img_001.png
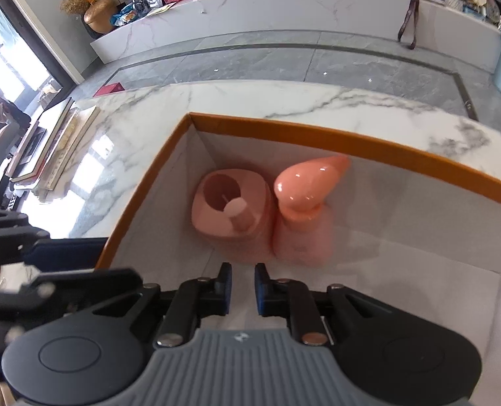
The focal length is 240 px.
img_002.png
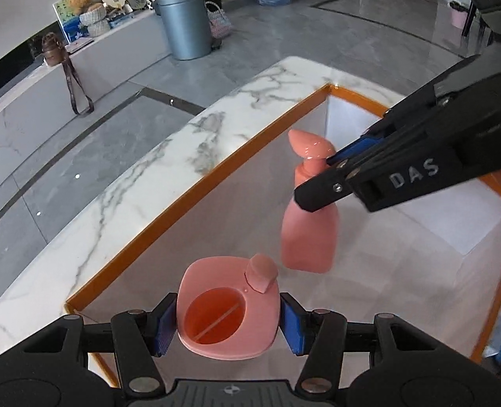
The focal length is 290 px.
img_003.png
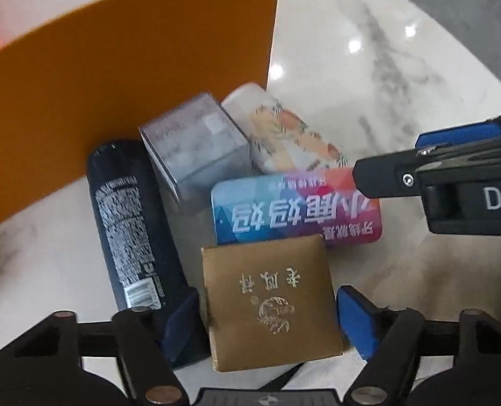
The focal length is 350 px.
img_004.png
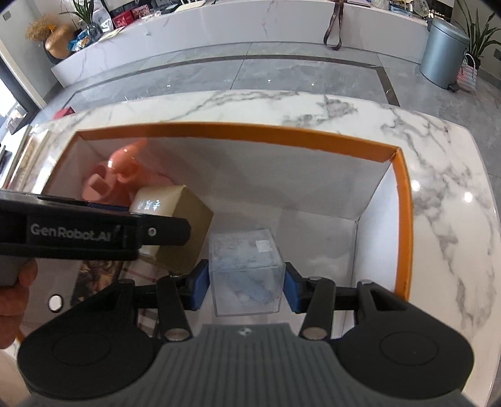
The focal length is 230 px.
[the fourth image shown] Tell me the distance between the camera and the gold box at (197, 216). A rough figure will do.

Approximately 176 mm.

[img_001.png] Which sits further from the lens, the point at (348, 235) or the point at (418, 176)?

The point at (348, 235).

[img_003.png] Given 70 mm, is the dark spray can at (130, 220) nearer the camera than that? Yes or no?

No.

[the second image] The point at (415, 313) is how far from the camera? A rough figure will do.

Approximately 224 mm.

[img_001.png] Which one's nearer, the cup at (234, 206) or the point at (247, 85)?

The cup at (234, 206).

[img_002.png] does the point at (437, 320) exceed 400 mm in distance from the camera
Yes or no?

No.

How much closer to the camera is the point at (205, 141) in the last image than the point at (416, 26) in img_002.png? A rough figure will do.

1550 mm.

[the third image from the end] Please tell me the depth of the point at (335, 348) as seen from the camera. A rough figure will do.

Approximately 75 mm.

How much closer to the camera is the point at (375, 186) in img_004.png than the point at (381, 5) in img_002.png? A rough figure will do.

1879 mm.

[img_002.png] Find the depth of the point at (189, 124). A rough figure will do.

Approximately 414 mm.

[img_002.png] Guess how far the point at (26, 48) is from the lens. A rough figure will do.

Approximately 1061 mm.

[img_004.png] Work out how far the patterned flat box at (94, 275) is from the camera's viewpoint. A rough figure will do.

Approximately 210 mm.

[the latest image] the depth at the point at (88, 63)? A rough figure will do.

Approximately 1396 mm.

